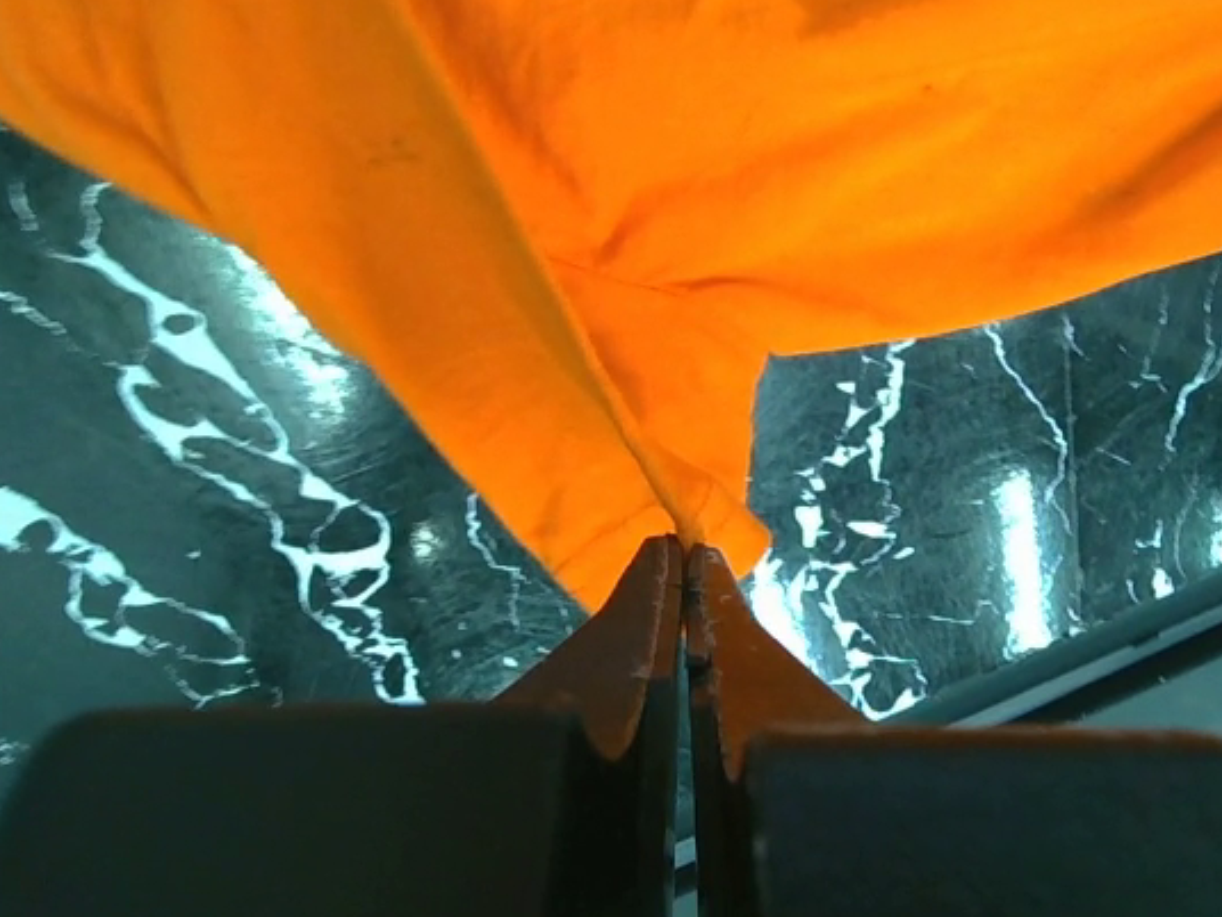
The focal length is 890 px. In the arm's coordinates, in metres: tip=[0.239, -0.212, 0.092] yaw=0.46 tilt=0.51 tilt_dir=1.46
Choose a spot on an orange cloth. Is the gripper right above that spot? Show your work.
Orange cloth: at (575, 151)
Going straight down, the gripper lands at: (611, 418)
Gap right in the picture ≈ -0.004 m
Gap up in the picture ≈ 0.058 m
Picture right, in the arm's axes = (cos(yaw), sin(yaw)) = (cos(0.46), sin(0.46)) = (0.896, 0.444)
Picture up, in the arm's axes = (-sin(yaw), cos(yaw)) = (-0.444, 0.896)
Move = gap right · picture right + gap up · picture up = -0.004 · (0.896, 0.444) + 0.058 · (-0.444, 0.896) = (-0.029, 0.050) m
Target = tip + move = (0.239, -0.212) + (-0.029, 0.050) = (0.210, -0.162) m
Distance to move = √((-0.029)² + 0.050²) = 0.058 m
Lined up (within 0.02 m)? 0.058 ≥ 0.02, so no
